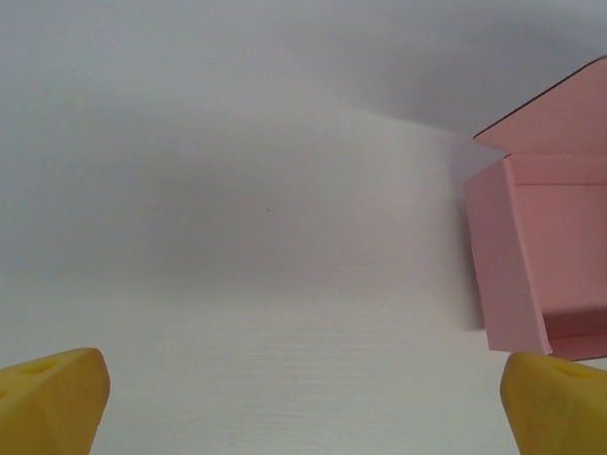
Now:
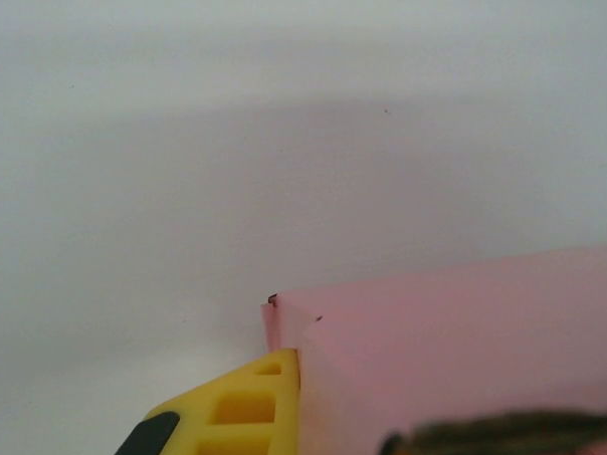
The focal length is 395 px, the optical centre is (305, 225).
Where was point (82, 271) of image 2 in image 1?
[310, 17]
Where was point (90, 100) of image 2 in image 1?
out of view
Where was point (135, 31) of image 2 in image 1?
out of view
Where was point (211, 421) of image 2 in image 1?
on the gripper
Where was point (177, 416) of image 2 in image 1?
on the gripper
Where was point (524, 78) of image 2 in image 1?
out of view
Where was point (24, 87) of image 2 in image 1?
out of view
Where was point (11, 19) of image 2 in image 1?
out of view
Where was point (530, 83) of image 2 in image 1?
out of view
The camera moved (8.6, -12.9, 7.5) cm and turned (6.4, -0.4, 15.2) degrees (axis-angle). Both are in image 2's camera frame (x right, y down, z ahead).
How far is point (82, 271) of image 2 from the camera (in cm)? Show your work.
Same point in image 1: (310, 17)
Lens distortion: small
With the camera's turn undone = (310, 17) rotated by (-6.4, 0.4, -15.2) degrees = (266, 75)
Parallax in y = 75 − 271 = -196 px
Pixels from centre = 75 − 225 = -150 px
Depth = (focal length × move down − pixels from centre × move ahead) / parallax = (395 × (-12.9) − (-150) × 7.5) / (-196) = (-5095.5 − (-1125)) / (-196) = -3970.5 / (-196) = 20.3 cm
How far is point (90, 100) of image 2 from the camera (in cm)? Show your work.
Same point in image 1: out of view, so can't triangulate
Estimated depth ≈ 23.7 cm
